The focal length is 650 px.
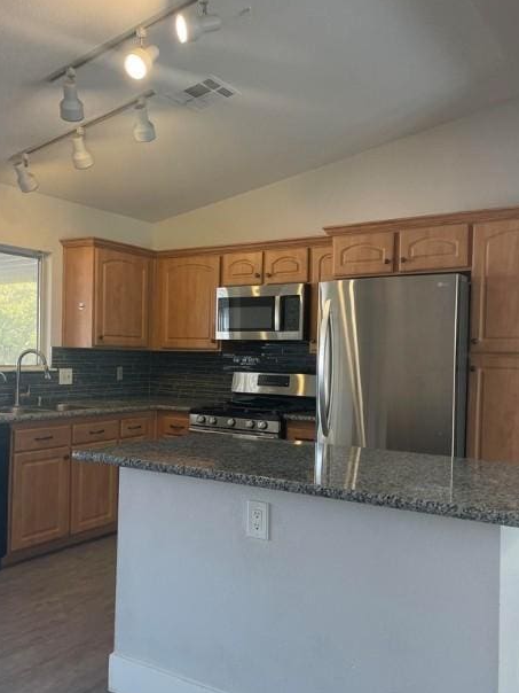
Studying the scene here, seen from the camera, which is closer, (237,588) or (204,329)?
(237,588)

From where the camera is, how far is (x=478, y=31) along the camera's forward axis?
3.18 metres

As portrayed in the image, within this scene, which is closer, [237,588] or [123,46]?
[237,588]

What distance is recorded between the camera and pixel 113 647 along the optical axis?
266 cm

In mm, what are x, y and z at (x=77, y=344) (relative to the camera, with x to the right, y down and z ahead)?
(-1308, -11, 4650)

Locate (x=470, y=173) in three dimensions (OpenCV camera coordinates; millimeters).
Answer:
(1318, -1077, 4205)

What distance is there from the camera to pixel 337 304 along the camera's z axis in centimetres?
385

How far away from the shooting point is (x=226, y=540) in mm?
2167

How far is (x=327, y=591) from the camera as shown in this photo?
198 centimetres

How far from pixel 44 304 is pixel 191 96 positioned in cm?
192

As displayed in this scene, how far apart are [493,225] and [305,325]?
1377 millimetres

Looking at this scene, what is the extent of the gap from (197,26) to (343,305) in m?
1.79

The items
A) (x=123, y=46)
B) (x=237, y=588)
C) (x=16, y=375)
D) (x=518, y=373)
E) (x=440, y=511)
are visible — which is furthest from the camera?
(x=16, y=375)

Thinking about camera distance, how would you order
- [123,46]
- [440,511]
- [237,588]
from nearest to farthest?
[440,511] < [237,588] < [123,46]

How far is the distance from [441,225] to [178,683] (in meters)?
2.76

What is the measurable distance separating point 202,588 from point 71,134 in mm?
2718

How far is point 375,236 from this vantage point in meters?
3.98

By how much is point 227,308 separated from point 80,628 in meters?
2.51

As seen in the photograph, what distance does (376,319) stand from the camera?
372 cm

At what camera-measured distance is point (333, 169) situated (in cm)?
474

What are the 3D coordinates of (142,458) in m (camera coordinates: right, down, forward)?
(-0.40, 0.38, 2.19)

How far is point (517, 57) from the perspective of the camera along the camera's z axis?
3.51m

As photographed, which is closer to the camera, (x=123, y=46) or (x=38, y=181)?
(x=123, y=46)
